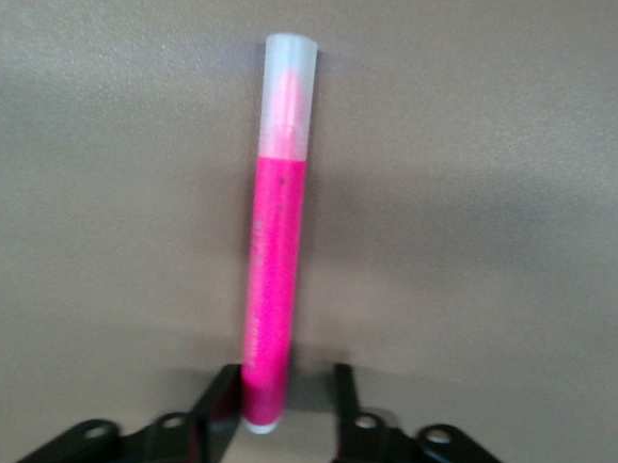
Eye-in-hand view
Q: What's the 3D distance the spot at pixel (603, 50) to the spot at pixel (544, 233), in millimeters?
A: 59mm
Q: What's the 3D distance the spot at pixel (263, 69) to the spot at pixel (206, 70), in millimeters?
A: 17mm
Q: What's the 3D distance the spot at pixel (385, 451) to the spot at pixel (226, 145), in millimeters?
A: 99mm
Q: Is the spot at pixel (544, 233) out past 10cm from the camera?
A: Yep
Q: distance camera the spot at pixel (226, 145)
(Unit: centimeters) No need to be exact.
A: 13cm
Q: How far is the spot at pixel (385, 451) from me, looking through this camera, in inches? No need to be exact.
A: 4in
